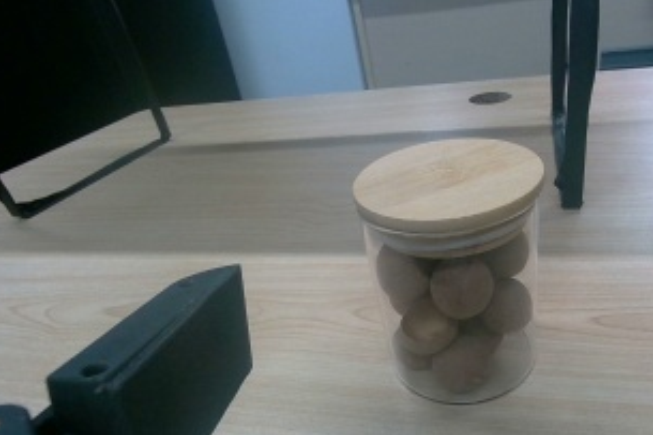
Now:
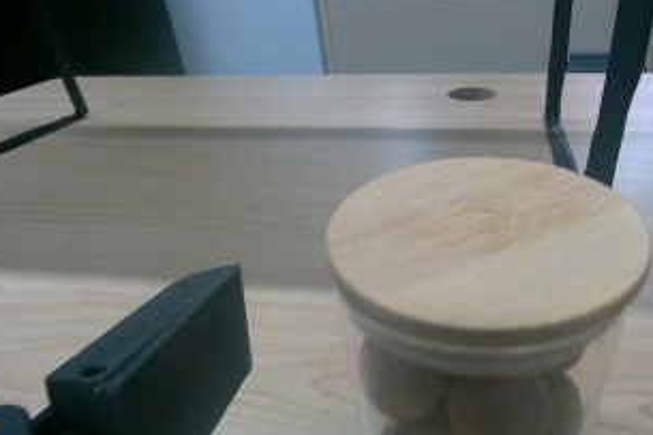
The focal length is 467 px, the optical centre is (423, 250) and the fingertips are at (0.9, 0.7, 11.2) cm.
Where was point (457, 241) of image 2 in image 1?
[429, 183]
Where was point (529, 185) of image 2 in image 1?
[480, 152]
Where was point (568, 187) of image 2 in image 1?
[504, 152]
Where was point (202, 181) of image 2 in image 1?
[265, 182]
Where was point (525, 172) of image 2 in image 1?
[480, 145]
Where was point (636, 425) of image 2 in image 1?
[585, 329]
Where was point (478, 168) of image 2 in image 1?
[451, 145]
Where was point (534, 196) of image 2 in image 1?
[481, 158]
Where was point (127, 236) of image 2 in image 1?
[212, 225]
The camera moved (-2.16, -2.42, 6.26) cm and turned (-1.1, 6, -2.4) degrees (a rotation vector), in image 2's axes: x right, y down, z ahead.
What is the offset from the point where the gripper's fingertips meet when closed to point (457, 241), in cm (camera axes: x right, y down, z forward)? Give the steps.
Same point in image 1: (429, 183)
Lens distortion: small
Without the rotation = (429, 183) rotated by (1.1, -6, 2.4) degrees = (383, 173)
Parallax in x = 383 − 457 = -74 px
Pixels from centre = 383 − 423 = -40 px
Depth = (focal length × move right − pixels from centre × move ahead) / parallax = (467 × (-2.16) − (-40) × 6.26) / (-74) = (-1008.72 − (-250.4)) / (-74) = -758.32 / (-74) = 10.2 cm
Right of the camera = (x − centre x) × depth / focal length = (457 − 423) × 10.2 / 467 = 0.7 cm
Down from the camera = (y − centre y) × depth / focal length = (241 − 250) × 10.2 / 467 = -0.2 cm
From the fingertips = (right, down, depth) − fingertips = (0.7, -0.2, 10.2) − (0.9, 0.7, 11.2) = (-0.2, -0.9, -1.0) cm
Between the fingers? maybe
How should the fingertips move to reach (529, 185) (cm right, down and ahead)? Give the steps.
Same point in image 1: (480, 152)
Lens distortion: small
Without the rotation = (480, 152) rotated by (1.1, -6, 2.4) degrees = (435, 145)
Parallax in x = 435 − 529 = -94 px
Pixels from centre = 435 − 423 = 12 px
Depth = (focal length × move right − pixels from centre × move ahead) / parallax = (467 × (-2.16) − 12 × 6.26) / (-94) = (-1008.72 − 75.12) / (-94) = -1083.84 / (-94) = 11.5 cm
Right of the camera = (x − centre x) × depth / focal length = (529 − 423) × 11.5 / 467 = 2.6 cm
Down from the camera = (y − centre y) × depth / focal length = (185 − 250) × 11.5 / 467 = -1.6 cm
From the fingertips = (right, down, depth) − fingertips = (2.6, -1.6, 11.5) − (0.9, 0.7, 11.2) = (1.7, -2.3, 0.3) cm
Between the fingers? no
